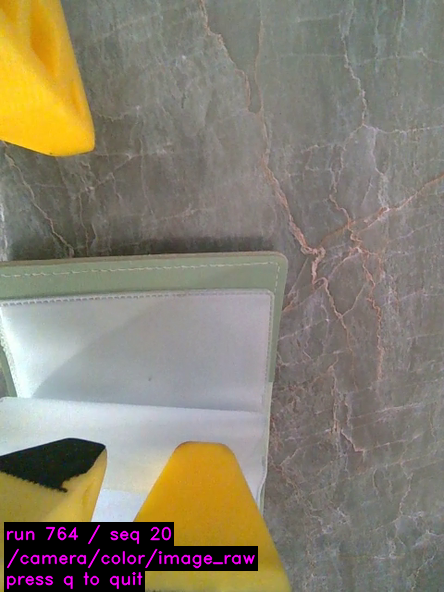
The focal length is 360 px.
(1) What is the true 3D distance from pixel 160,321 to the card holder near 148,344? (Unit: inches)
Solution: roughly 0.4 inches
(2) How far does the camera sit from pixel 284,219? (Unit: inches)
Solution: It's 5.2 inches away.
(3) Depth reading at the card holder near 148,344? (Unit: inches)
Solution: I'd say 5.3 inches.
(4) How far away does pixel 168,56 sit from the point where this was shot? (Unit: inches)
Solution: The depth is 4.4 inches.
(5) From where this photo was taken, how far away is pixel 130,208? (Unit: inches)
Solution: The camera is 4.9 inches from pixel 130,208.
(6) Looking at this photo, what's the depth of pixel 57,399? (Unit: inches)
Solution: Pixel 57,399 sits about 5.4 inches away.
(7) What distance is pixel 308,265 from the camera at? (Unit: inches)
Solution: I'd estimate 5.5 inches.
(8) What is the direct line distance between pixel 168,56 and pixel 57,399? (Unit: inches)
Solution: Around 4.9 inches, point to point.
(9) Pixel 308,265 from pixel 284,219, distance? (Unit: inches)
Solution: The distance is about 0.8 inches.
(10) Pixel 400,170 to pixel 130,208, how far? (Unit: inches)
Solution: ~3.8 inches
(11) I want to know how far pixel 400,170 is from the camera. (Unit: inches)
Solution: I'd say 5.1 inches.
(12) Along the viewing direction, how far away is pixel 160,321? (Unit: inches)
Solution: I'd estimate 5.2 inches.
